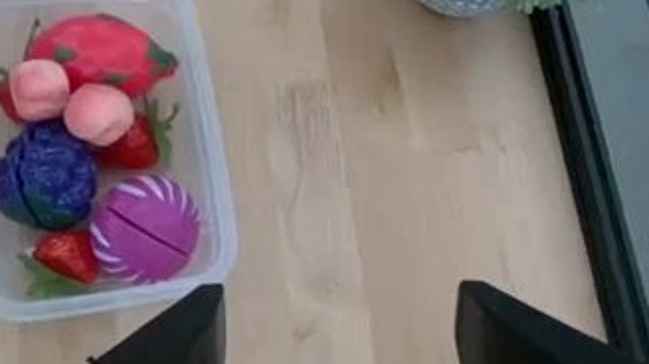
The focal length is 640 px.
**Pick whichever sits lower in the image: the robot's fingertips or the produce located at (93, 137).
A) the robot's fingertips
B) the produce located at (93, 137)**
A) the robot's fingertips

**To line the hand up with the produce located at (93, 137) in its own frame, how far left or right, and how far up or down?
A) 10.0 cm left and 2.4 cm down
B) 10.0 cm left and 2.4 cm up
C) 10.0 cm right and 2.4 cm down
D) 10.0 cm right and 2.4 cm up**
A) 10.0 cm left and 2.4 cm down

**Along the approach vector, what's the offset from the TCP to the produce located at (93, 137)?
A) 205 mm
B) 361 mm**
A) 205 mm

